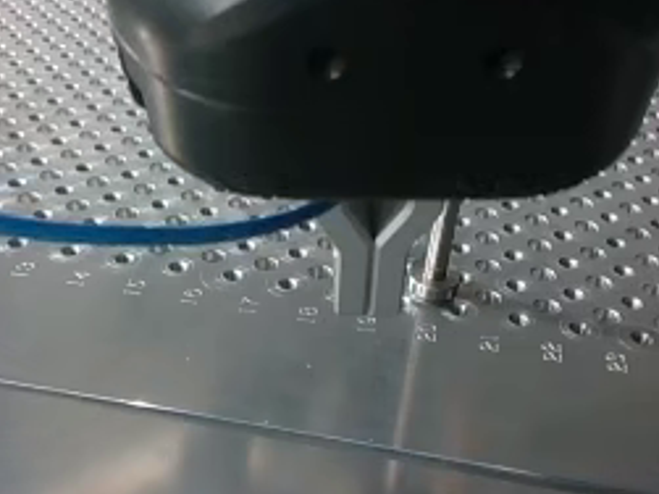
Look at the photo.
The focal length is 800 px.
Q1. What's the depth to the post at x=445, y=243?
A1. 26.9 cm

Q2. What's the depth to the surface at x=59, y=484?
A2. 19.8 cm

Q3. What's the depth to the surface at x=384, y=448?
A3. 21.8 cm

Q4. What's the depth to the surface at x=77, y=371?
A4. 23.3 cm

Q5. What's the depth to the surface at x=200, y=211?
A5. 31.5 cm

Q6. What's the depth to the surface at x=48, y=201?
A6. 31.2 cm

